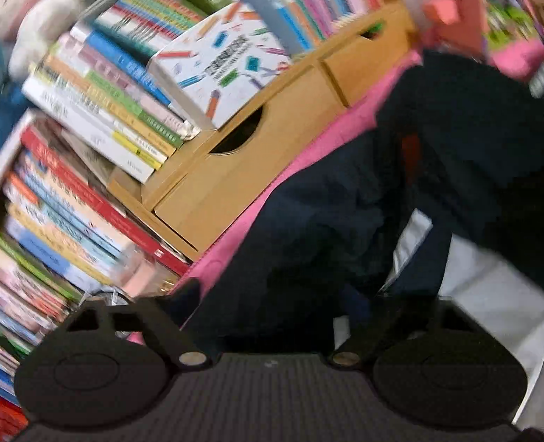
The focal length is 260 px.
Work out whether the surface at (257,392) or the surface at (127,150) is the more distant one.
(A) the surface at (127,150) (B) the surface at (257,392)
A
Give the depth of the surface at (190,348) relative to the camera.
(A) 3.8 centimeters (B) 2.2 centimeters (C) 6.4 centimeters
C
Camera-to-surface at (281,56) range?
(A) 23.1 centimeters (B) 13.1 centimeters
A
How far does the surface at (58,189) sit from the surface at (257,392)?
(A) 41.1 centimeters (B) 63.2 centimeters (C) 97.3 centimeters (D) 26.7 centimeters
D
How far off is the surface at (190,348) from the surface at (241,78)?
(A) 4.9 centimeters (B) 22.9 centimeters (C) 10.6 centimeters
B
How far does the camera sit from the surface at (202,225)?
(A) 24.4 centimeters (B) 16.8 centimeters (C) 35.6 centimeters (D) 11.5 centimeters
A
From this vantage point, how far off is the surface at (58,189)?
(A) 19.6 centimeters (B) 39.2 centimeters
A
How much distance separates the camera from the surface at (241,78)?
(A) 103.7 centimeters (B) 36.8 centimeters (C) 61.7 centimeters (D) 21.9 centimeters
D
